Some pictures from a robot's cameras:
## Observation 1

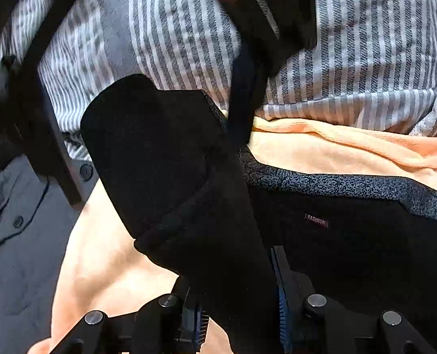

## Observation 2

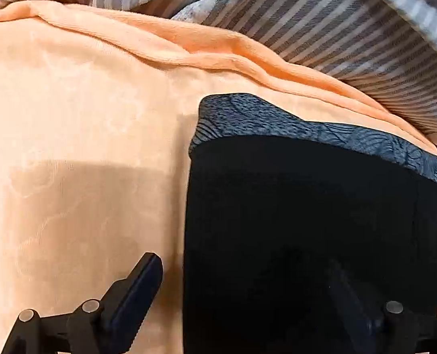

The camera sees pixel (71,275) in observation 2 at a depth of 12.9 cm.
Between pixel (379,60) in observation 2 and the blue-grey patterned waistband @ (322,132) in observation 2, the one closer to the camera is the blue-grey patterned waistband @ (322,132) in observation 2.
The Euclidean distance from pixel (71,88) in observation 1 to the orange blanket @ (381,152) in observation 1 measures 44.6 cm.
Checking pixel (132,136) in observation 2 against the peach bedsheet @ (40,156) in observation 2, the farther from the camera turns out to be pixel (132,136) in observation 2.
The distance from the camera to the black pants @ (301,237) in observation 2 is 12.7 cm.
